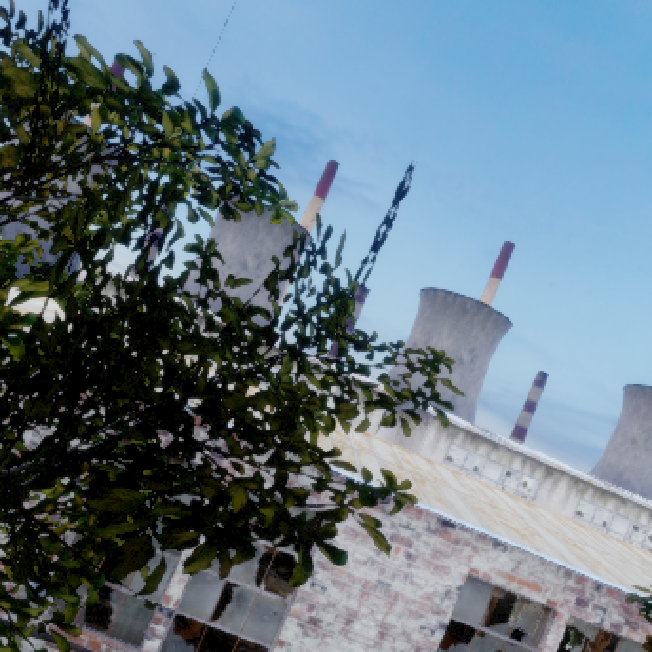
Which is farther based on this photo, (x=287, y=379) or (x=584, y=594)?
(x=584, y=594)

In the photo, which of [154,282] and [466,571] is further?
[466,571]

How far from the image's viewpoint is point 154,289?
298 centimetres

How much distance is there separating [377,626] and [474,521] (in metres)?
2.42

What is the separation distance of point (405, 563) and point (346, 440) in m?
3.90

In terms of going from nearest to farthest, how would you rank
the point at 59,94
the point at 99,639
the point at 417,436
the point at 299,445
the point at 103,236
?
the point at 103,236 < the point at 299,445 < the point at 59,94 < the point at 99,639 < the point at 417,436

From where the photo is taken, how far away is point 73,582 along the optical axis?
458cm

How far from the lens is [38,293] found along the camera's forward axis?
375 cm

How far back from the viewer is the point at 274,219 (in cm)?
463

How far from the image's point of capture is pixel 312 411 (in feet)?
11.5

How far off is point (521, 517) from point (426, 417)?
21.3 meters

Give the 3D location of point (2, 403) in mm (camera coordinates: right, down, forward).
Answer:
(-1733, 443, 3364)

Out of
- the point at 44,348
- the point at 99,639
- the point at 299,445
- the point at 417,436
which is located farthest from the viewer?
the point at 417,436

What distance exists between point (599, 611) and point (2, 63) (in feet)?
36.7

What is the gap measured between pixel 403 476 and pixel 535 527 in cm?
314

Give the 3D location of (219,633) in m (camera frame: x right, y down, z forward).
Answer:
(-2.46, 7.28, 13.80)

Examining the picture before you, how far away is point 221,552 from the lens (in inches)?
114

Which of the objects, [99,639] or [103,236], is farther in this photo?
[99,639]

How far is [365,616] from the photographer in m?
9.68

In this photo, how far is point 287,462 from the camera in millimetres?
2770

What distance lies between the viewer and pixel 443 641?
1864cm

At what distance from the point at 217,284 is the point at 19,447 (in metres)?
2.28

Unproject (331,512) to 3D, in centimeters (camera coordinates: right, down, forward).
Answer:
(3, 80, 251)
